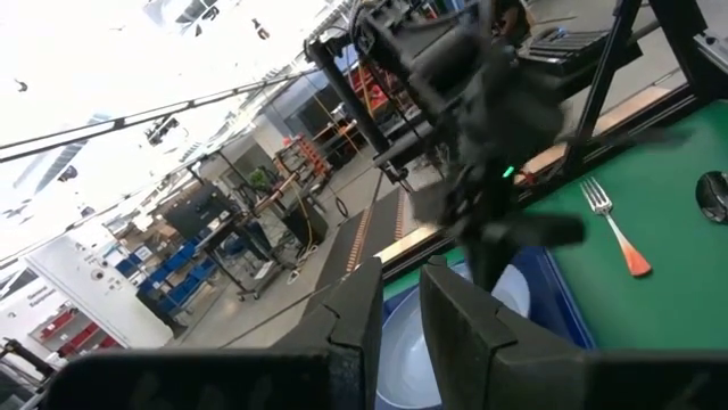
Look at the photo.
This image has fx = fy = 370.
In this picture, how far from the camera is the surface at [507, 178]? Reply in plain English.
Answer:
From the lens, the surface at [507, 178] is about 13.6 inches away.
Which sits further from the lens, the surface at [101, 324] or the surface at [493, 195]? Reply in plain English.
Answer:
In this photo, of the surface at [493, 195] and the surface at [101, 324], the more distant one is the surface at [101, 324].
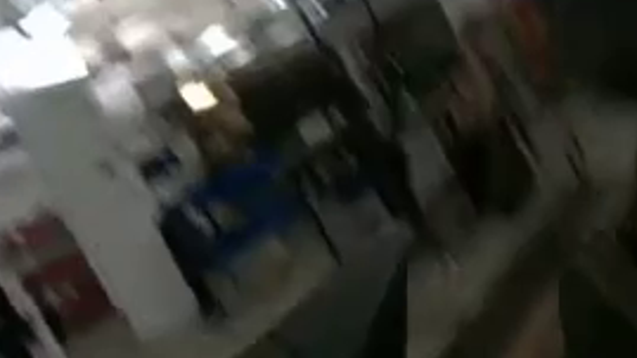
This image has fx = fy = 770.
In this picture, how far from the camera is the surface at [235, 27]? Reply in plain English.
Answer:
From the lens, the surface at [235, 27] is about 214.8 inches away.
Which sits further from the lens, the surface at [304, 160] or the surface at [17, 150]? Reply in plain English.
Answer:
In this photo, of the surface at [17, 150] and the surface at [304, 160], the more distant one is the surface at [17, 150].
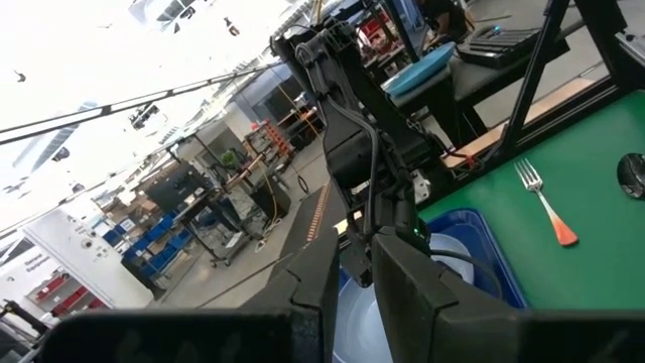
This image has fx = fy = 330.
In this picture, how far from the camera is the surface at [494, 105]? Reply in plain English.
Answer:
From the lens, the surface at [494, 105] is about 37.6 inches away.
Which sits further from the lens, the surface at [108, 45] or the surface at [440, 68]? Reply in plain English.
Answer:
In this photo, of the surface at [440, 68] and the surface at [108, 45], the more distant one is the surface at [108, 45].
